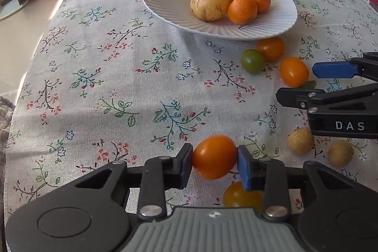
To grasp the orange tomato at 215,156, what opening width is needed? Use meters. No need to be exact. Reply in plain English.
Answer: The orange tomato at 215,156 has a width of 0.03 m.
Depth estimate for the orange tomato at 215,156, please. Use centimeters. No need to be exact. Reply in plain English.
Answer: From the viewpoint of this photo, the orange tomato at 215,156 is 14 cm away.
